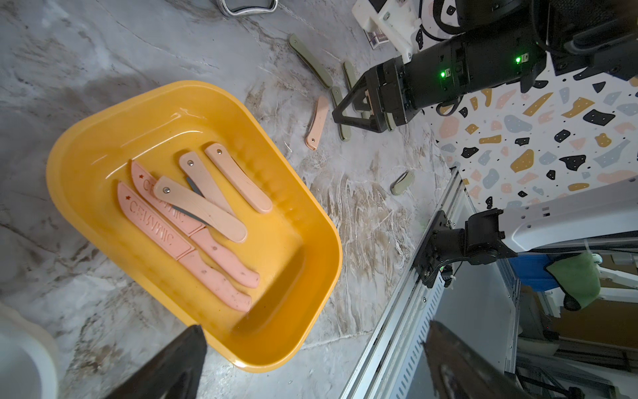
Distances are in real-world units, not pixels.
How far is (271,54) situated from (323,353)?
0.41m

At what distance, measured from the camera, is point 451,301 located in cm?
54.2

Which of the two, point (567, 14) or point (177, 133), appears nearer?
point (567, 14)

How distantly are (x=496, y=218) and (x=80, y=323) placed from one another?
1.936ft

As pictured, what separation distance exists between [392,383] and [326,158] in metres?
0.37

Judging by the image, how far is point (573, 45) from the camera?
0.17 metres

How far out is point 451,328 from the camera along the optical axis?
1.704 ft

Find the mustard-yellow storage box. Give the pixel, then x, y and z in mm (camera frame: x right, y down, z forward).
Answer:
[276,345], at (-38, 126, 217)

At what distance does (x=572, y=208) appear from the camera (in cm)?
33.7

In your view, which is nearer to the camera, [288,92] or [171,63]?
[171,63]

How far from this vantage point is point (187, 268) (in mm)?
222

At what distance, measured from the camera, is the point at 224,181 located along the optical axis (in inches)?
10.40

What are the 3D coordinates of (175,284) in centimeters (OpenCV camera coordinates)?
(-13.6, 7.0, 21.8)

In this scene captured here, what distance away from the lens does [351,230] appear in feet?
1.24

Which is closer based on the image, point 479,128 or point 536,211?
point 536,211

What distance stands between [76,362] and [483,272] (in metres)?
0.89

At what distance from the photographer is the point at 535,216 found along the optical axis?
0.37 m

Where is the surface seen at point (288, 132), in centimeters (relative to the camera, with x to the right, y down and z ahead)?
(-4.1, -10.5, 33.6)
